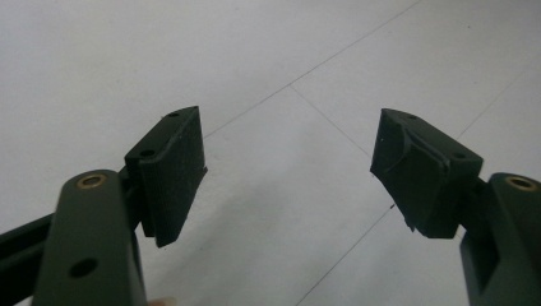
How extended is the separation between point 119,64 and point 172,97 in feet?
0.152

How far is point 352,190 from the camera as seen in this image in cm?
14.2

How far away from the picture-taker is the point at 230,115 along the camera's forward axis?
0.161m

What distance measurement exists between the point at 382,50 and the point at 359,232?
0.131 m

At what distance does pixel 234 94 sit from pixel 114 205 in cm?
11.4

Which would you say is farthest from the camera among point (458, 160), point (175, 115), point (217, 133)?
point (217, 133)

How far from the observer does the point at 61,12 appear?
7.75 inches

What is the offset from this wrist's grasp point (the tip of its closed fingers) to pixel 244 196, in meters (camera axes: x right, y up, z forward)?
(-0.018, -0.026, 0.030)

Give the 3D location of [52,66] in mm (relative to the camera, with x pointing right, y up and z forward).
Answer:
(-136, 54, 172)

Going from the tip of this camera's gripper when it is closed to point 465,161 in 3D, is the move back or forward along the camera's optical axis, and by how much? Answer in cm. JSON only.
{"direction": "back", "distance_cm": 3.5}

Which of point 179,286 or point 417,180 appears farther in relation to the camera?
point 179,286

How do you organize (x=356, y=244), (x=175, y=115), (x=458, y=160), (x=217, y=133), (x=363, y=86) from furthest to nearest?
1. (x=363, y=86)
2. (x=217, y=133)
3. (x=356, y=244)
4. (x=175, y=115)
5. (x=458, y=160)

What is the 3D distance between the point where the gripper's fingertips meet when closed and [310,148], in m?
0.048

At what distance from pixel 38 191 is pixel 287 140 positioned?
4.99 inches

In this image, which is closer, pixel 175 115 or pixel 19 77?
pixel 175 115

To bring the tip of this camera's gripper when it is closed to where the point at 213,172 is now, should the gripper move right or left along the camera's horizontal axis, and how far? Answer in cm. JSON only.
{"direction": "left", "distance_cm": 3.4}

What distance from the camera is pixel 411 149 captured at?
8.7cm

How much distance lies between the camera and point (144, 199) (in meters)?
0.079

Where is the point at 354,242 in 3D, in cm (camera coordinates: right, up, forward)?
(3.9, -4.2, 13.0)

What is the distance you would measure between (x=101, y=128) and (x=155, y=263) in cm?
8.2

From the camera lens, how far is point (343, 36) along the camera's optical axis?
0.199 m

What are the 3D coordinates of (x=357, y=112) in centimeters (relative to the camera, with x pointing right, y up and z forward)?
(5.2, 2.4, 16.6)

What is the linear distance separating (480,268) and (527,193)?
0.022m

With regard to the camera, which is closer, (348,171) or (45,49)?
(348,171)

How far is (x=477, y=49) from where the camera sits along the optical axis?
0.198 m

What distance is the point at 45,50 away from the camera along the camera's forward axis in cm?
17.9

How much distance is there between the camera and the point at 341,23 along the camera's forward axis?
205 mm
